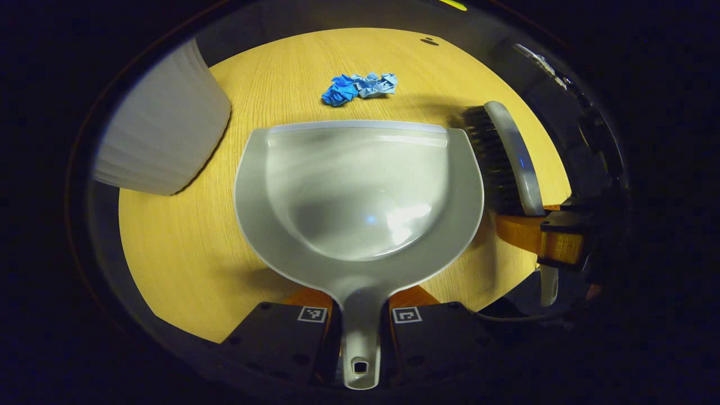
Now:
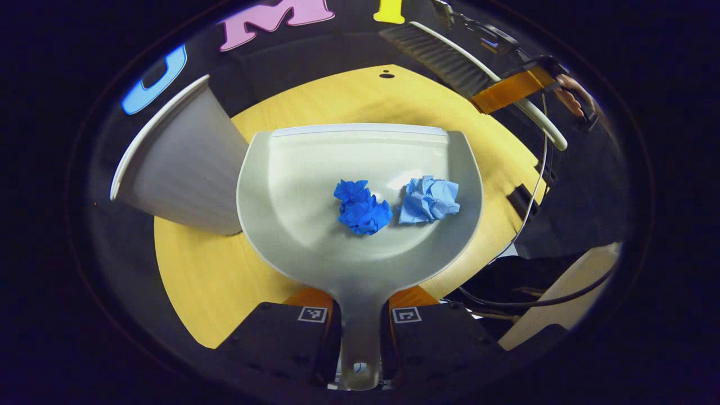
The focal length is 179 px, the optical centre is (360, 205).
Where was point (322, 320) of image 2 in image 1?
on the gripper
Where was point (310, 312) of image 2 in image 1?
on the gripper
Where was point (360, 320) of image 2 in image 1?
on the gripper
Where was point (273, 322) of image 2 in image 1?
on the gripper
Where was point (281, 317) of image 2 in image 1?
on the gripper
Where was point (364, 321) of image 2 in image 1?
on the gripper
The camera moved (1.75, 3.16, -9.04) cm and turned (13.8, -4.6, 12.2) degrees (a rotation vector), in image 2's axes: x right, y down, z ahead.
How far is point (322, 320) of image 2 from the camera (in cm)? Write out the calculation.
In image 1: it moves with the camera, so can't triangulate
Estimated depth ≈ 6.5 cm
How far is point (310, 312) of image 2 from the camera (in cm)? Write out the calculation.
In image 1: it moves with the camera, so can't triangulate
Estimated depth ≈ 7.0 cm
